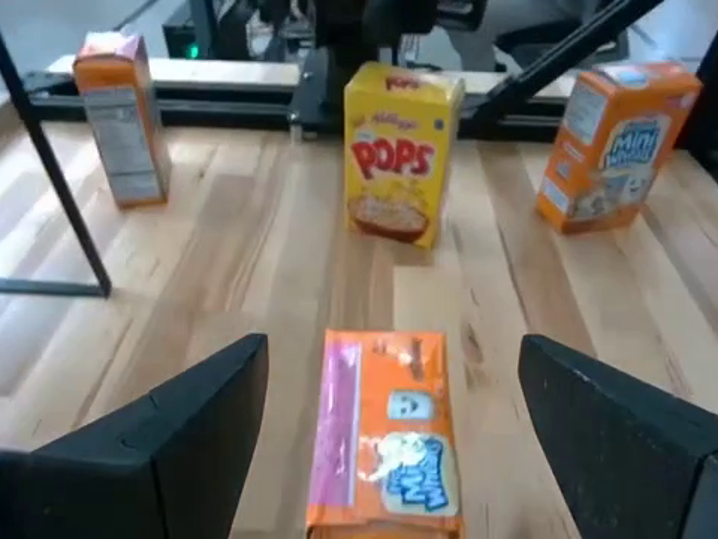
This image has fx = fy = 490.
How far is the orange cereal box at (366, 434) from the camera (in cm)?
14.1
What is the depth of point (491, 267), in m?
0.374
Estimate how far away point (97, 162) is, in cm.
47.1
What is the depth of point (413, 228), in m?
0.379
